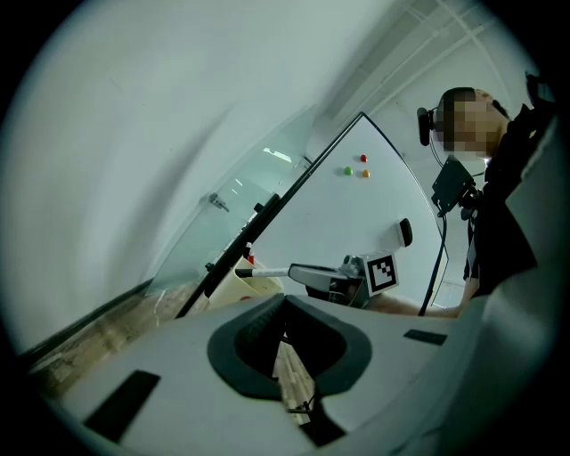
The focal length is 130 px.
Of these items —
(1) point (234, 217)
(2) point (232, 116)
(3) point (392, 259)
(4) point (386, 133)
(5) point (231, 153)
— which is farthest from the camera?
(4) point (386, 133)

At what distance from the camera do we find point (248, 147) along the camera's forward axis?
0.924 meters

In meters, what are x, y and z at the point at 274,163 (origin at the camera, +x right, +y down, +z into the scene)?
(-0.112, -0.734, 1.462)

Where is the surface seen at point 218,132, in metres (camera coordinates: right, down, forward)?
(-0.308, -0.445, 0.518)

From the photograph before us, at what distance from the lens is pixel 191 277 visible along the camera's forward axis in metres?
1.351

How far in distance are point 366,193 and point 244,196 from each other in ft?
3.761

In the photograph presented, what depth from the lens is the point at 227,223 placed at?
1.342 metres

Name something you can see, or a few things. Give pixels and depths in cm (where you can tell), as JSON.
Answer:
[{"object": "person", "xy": [499, 223]}, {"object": "whiteboard marker", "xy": [264, 272], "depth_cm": 23.1}, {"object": "cream holder", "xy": [234, 289], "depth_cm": 22.5}, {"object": "black-framed whiteboard", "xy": [356, 214], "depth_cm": 40.1}, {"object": "dark eraser", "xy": [405, 232], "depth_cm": 41.9}]

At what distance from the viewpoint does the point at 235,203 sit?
4.078 feet

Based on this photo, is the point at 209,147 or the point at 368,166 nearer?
the point at 368,166

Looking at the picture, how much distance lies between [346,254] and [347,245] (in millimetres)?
28

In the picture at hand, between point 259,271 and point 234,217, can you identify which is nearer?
point 259,271

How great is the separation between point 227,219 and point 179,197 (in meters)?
0.663

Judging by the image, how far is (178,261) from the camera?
3.183 feet

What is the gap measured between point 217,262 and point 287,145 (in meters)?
1.518

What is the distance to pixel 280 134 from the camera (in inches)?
46.23

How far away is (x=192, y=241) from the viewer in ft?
3.295

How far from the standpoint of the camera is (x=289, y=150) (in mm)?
1525
